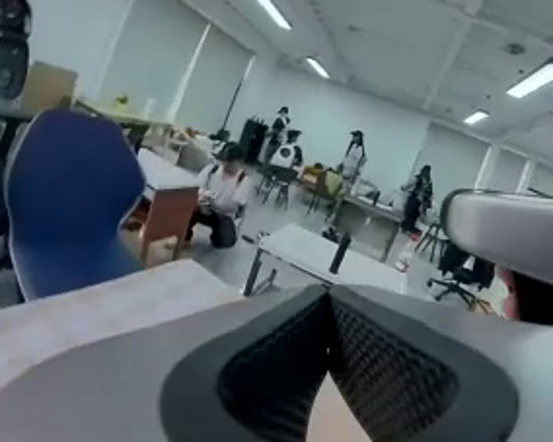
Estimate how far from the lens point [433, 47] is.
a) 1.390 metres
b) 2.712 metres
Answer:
b) 2.712 metres
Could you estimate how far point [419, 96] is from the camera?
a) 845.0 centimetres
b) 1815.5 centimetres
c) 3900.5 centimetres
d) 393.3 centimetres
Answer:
d) 393.3 centimetres
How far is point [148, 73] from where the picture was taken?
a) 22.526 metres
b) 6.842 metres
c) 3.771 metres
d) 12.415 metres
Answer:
c) 3.771 metres
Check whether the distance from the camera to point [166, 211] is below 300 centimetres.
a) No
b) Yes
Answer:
b) Yes
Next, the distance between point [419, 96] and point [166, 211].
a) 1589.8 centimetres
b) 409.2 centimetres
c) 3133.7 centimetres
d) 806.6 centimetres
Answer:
b) 409.2 centimetres
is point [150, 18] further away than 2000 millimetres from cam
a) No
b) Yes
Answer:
b) Yes
